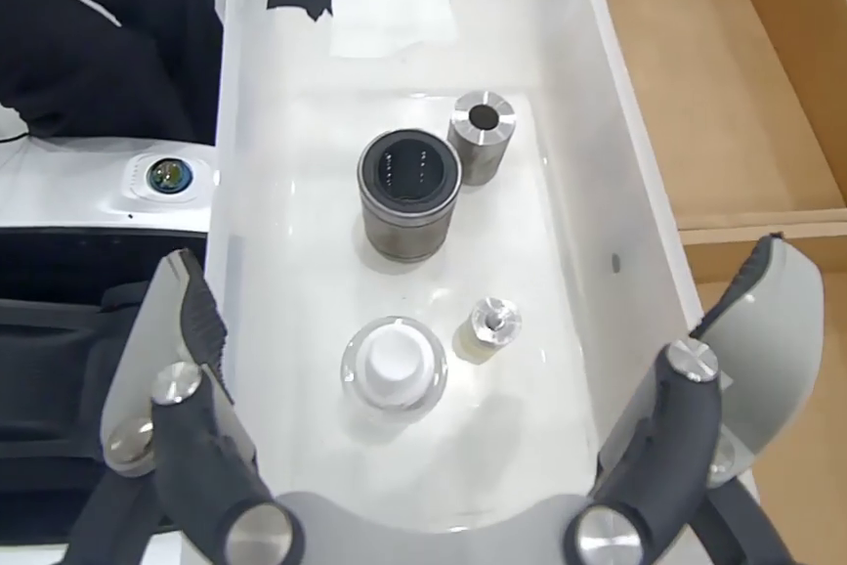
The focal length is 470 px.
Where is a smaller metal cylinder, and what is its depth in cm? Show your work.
Position in the image: (481, 135)
Edge pixels: (449, 124), (505, 149)
Apparent size = √((505 - 449)² + (149 - 124)²) = 61 px
Actual size ≈ 3.5 cm
Distance = focal length × actual size / apparent size = 470 × 3.5 / 61 = 27.0 cm
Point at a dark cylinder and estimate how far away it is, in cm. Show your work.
Position in the image: (410, 202)
Edge pixels: (360, 195), (457, 195)
Apparent size = 457 - 360 = 97 px
Actual size ≈ 4.6 cm
Distance = focal length × actual size / apparent size = 470 × 4.6 / 97 = 22.3 cm
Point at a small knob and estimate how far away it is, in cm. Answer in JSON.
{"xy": [491, 324], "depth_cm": 22.7}
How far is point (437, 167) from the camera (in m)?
0.240
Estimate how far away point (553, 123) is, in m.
0.317
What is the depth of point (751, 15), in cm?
39.6
